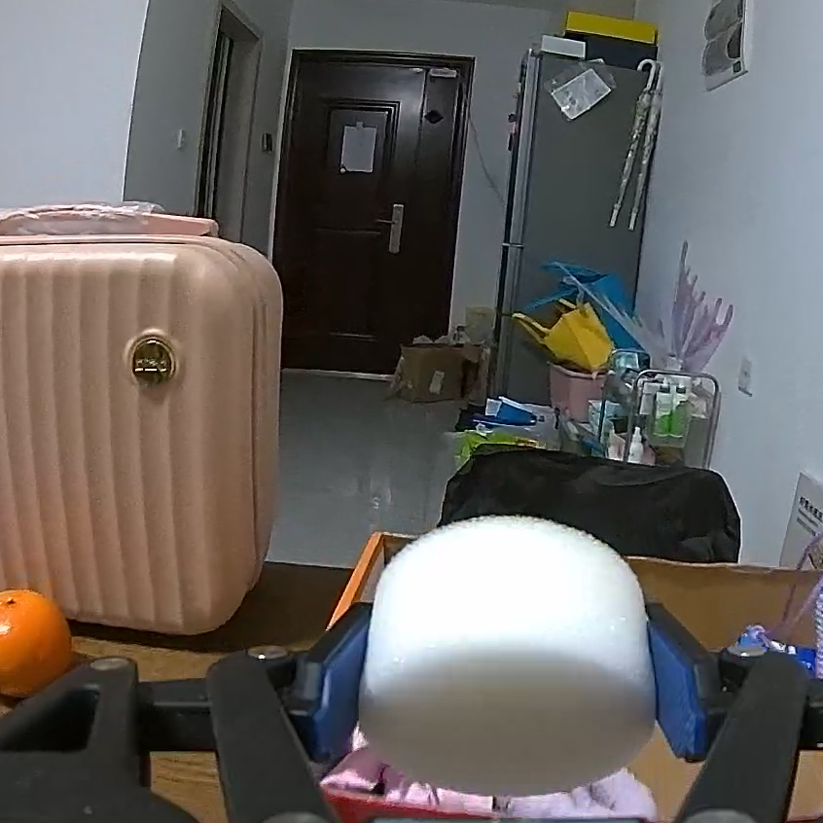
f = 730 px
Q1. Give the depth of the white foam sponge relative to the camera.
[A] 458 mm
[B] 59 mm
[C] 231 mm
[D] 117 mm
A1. D

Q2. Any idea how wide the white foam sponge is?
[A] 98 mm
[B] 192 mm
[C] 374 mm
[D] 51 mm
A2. D

